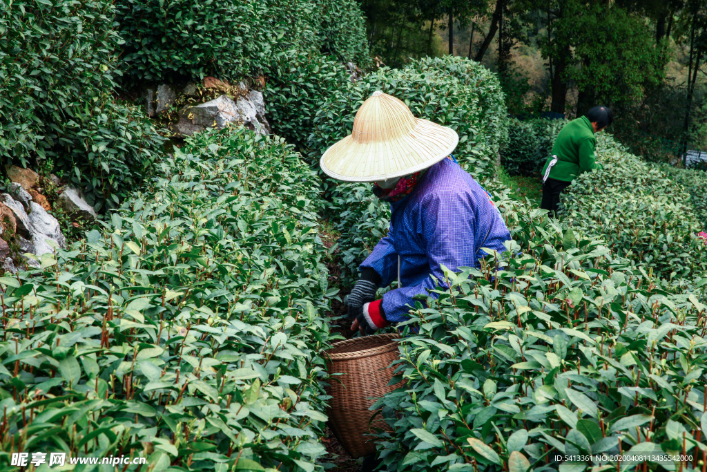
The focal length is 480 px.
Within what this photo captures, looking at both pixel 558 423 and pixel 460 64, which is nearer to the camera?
pixel 558 423

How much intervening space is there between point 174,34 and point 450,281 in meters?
5.02

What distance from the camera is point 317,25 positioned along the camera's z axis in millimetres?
9555

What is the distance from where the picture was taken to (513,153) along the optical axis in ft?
44.3

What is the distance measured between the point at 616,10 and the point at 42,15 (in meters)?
17.0

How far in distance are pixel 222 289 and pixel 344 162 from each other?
103cm

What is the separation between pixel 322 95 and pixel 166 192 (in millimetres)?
4556

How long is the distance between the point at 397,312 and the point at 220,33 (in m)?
4.75

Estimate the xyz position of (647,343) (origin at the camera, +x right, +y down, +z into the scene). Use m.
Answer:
(0.94, 0.34, 1.54)

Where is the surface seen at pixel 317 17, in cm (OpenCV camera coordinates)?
(-71, -435, 966)

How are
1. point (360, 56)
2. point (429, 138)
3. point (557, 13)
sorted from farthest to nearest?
point (557, 13) > point (360, 56) > point (429, 138)

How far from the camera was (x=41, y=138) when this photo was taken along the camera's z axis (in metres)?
3.72

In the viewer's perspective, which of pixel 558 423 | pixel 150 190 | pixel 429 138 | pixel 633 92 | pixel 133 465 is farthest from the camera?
pixel 633 92

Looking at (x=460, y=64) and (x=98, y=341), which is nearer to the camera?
(x=98, y=341)

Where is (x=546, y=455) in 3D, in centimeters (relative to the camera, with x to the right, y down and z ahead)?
(50, 57, 126)

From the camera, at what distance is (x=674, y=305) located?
5.99ft

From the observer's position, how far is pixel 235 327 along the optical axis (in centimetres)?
159

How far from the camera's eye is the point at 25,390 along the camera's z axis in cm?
123

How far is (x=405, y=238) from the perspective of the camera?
99.4 inches

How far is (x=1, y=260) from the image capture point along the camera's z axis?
10.1 ft

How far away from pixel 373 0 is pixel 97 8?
16.1m

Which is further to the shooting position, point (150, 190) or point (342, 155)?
point (150, 190)

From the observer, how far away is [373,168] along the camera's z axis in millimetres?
2430
